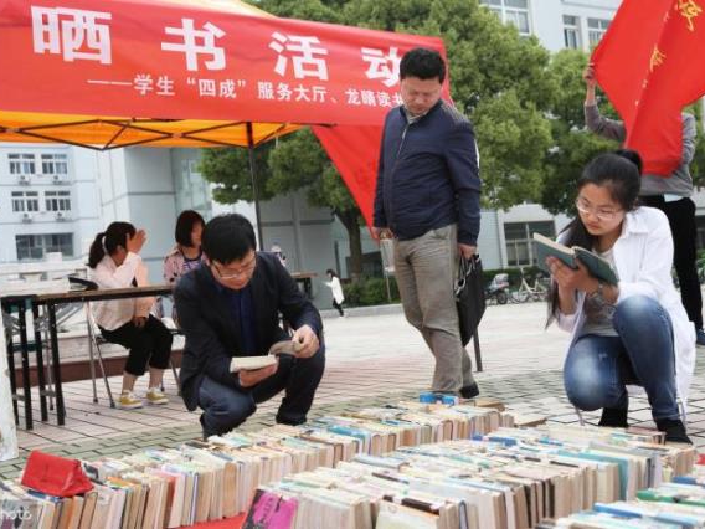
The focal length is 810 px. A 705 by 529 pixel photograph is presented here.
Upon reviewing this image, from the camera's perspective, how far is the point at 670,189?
17.7 ft

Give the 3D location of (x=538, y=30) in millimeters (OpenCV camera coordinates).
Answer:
(6638, -8369, 28815)

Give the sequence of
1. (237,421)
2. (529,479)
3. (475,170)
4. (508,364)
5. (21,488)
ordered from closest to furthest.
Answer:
1. (529,479)
2. (21,488)
3. (237,421)
4. (475,170)
5. (508,364)

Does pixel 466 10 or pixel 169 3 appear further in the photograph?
pixel 466 10

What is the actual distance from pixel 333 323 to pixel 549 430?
15734mm

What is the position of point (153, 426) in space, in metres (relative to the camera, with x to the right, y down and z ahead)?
(-1.17, 0.96, 4.77)

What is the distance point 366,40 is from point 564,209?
20.0 m

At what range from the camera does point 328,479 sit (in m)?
2.03

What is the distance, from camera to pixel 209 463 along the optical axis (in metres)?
2.46

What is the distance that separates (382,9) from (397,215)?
18.2m

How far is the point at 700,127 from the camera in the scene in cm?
2431

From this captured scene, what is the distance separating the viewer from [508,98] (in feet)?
68.8

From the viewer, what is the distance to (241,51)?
17.2 feet

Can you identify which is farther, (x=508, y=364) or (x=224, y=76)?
(x=508, y=364)

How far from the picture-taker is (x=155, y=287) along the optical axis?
5274 millimetres

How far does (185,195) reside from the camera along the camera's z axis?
29.5m

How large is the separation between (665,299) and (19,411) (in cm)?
488

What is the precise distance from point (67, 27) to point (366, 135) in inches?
100

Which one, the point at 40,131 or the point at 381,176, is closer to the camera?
the point at 381,176

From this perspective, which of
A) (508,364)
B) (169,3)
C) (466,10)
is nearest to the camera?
(169,3)

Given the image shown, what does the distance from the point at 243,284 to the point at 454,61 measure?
19159 millimetres

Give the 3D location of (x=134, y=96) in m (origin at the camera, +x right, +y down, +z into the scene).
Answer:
(-1.30, -1.00, 4.82)

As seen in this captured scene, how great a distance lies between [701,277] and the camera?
682 inches
